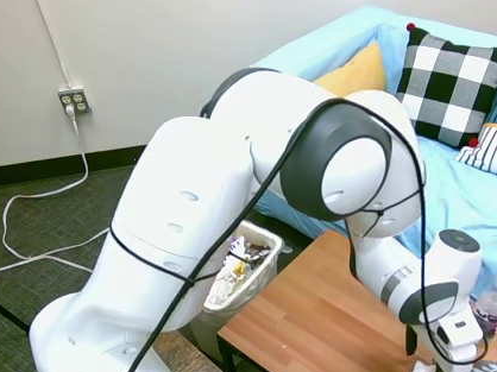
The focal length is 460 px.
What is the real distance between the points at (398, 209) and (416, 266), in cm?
21.4
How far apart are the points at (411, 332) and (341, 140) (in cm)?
66.7
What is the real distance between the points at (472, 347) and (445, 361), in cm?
6.0
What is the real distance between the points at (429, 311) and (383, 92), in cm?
36.3
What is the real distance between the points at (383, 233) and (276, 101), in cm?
23.3
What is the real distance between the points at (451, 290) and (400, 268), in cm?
8.4
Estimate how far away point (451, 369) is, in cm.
80.8
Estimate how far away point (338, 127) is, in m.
0.370
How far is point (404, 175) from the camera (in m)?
0.502
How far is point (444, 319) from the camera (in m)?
0.793
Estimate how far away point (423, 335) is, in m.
0.888
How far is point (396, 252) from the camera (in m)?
0.758
